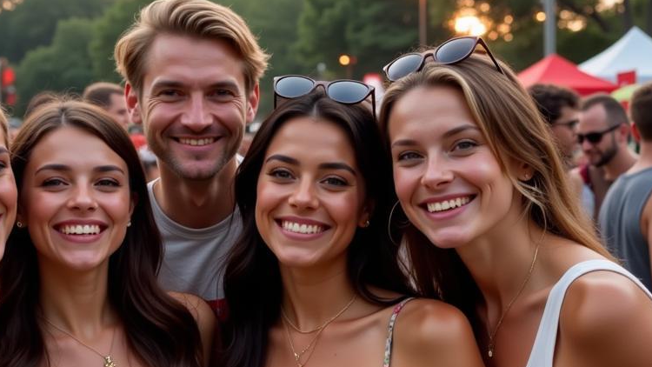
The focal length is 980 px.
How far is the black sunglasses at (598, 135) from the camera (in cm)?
748.0
